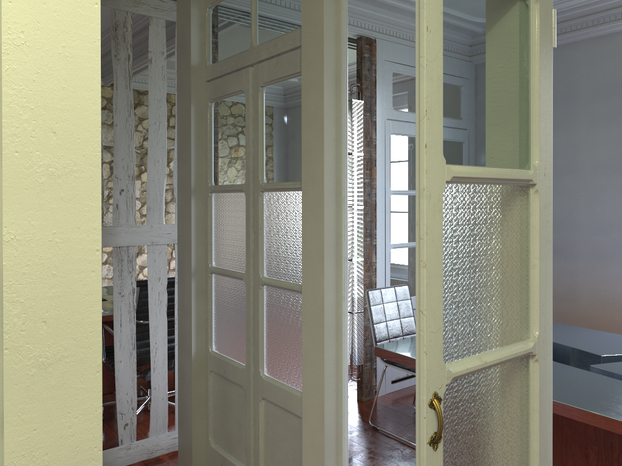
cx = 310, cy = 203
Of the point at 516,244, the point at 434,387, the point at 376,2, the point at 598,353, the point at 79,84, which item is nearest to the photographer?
the point at 79,84

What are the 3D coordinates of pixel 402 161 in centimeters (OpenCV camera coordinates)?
(74, -34, 438)

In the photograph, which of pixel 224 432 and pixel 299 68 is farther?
pixel 224 432

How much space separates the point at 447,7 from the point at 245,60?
1559mm

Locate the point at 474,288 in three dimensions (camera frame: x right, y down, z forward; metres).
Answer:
(0.37, 0.19, 1.22)

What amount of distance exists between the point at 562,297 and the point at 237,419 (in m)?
2.92

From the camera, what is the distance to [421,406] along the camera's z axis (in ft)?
3.62

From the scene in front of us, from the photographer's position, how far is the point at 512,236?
1321 millimetres

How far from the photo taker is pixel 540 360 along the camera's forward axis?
1.37 metres

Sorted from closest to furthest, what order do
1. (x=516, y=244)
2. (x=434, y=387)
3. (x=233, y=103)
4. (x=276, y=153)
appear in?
(x=434, y=387), (x=516, y=244), (x=276, y=153), (x=233, y=103)

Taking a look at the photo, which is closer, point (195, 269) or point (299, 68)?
point (299, 68)

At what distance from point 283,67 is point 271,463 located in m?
1.78

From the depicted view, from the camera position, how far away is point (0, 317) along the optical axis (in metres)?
0.57

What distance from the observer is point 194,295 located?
287cm

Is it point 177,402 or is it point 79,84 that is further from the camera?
point 177,402

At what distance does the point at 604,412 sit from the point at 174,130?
5228 millimetres

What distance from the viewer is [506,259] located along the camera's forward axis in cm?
130

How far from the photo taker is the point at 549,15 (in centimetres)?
139

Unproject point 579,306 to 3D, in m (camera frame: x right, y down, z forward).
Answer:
(2.11, 0.81, 4.22)

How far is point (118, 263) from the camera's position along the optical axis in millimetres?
3041

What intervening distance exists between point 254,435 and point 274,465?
0.18 meters

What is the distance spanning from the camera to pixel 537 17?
4.48 feet

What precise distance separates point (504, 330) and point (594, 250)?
331 cm
